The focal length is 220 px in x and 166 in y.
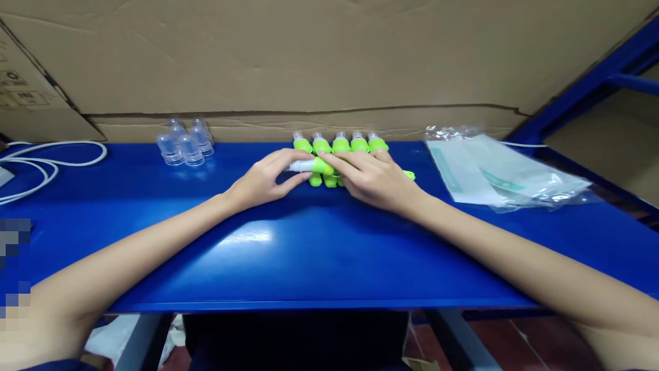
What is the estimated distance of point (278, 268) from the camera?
0.265 meters

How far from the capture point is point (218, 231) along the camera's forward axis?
0.928ft

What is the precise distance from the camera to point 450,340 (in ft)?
1.392

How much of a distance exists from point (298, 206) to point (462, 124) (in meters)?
0.423

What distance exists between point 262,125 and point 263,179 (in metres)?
0.234

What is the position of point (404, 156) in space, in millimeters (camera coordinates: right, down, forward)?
(167, -92, 594)

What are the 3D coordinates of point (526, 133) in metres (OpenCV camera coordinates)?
(0.402, -0.146, 0.602)

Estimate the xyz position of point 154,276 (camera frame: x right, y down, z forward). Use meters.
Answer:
(-0.197, 0.138, 0.215)

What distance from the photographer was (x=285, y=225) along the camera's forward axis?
317 mm

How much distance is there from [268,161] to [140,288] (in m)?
0.242

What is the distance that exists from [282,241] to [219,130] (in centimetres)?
33.2

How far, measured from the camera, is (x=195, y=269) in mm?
237

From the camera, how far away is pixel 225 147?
1.472ft

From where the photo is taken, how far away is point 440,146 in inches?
20.75

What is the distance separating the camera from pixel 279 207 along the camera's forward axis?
340 mm

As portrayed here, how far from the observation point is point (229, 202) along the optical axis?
0.907ft
